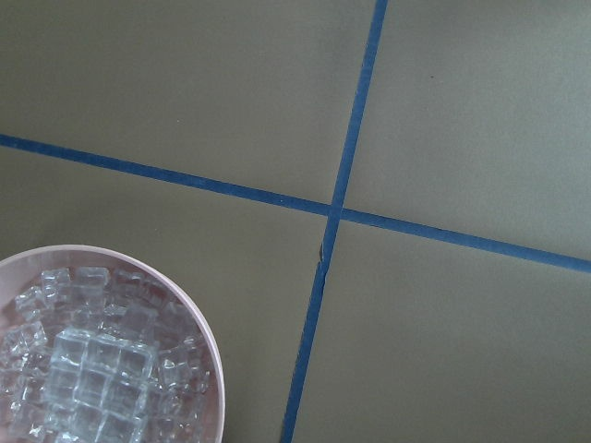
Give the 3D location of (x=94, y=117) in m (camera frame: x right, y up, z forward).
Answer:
(-0.179, 0.091, 0.379)

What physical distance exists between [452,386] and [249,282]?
0.626 ft

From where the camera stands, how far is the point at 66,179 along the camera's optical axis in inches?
14.76

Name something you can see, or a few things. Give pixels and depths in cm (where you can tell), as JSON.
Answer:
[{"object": "ice", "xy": [87, 368], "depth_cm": 30.4}, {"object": "pink bowl", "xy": [211, 355]}]

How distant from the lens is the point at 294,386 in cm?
35.9

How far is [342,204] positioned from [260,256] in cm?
8.3

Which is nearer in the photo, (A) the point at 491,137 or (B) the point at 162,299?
(B) the point at 162,299

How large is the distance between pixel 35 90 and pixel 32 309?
19.8 centimetres

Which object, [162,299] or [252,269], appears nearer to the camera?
[162,299]

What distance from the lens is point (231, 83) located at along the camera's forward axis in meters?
0.378

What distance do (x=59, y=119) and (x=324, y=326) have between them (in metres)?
0.296

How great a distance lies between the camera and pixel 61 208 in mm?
373

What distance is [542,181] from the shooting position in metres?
0.367

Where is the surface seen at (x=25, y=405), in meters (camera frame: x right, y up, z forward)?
(-0.199, -0.136, 0.311)

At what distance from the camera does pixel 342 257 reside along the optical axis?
366mm

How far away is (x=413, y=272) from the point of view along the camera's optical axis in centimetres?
36.4

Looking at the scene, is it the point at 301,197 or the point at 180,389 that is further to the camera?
the point at 301,197

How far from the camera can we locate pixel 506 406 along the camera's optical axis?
1.162 feet
